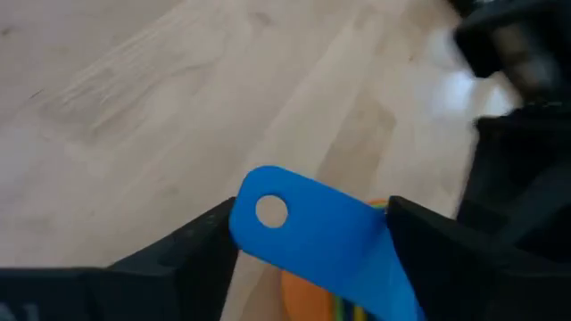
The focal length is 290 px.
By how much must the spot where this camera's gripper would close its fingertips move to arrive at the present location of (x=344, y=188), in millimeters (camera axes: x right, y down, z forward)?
(32, 0, 104)

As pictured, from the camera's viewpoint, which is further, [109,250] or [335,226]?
[109,250]

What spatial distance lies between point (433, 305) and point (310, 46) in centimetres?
21.1

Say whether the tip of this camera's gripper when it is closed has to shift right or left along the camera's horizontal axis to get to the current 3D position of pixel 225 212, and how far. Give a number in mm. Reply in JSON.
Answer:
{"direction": "left", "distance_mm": 30}

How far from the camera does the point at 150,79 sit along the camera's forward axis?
160 millimetres

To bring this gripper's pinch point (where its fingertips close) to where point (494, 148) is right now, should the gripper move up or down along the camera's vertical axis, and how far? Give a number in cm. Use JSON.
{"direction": "up", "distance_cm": 2.6}

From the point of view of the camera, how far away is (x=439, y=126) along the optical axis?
31.2 cm

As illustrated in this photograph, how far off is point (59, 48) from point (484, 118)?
21.0 centimetres

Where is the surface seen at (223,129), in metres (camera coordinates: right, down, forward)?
(-0.039, -0.020, 0.176)

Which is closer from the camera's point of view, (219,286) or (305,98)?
(219,286)

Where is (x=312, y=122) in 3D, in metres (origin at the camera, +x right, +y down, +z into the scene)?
(0.019, -0.030, 0.216)

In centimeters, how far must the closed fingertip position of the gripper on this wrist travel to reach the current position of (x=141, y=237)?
8.5

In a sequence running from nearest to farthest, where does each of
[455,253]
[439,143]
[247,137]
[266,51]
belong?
1. [455,253]
2. [247,137]
3. [266,51]
4. [439,143]

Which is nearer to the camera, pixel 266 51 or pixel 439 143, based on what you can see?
pixel 266 51

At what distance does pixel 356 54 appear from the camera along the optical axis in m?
0.27

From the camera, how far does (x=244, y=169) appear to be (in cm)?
17.5

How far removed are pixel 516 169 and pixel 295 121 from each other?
0.13 meters

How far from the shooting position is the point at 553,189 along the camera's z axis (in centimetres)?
11.6

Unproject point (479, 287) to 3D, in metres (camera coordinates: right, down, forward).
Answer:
(0.042, 0.027, 0.062)

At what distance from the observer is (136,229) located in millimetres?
136

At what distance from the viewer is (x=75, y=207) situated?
126mm

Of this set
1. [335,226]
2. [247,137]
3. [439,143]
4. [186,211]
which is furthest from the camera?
[439,143]

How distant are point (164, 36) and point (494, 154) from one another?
7.53 inches

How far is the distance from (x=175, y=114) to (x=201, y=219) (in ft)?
0.32

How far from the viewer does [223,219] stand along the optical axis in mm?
87

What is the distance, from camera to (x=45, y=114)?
13.0cm

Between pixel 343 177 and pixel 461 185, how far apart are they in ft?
0.55
